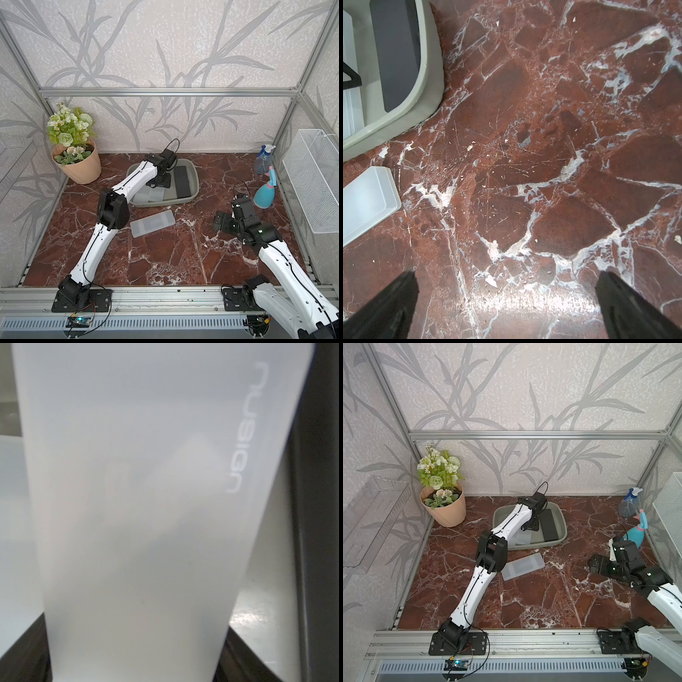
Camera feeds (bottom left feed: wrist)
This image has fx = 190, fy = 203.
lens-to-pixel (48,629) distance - 6.9 centimetres
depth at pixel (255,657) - 7.1 centimetres
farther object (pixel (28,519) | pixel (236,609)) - pixel (236,609)
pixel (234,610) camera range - 12.0 centimetres
